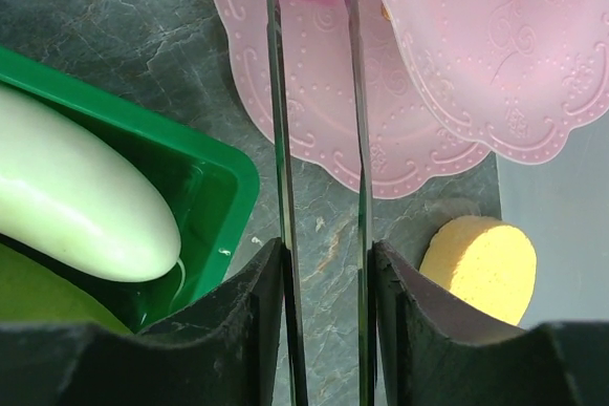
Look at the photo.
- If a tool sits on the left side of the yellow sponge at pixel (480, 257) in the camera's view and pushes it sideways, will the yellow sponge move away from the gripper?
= yes
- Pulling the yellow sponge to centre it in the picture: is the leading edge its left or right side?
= left
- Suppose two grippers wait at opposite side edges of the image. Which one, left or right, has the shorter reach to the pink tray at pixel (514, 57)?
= right
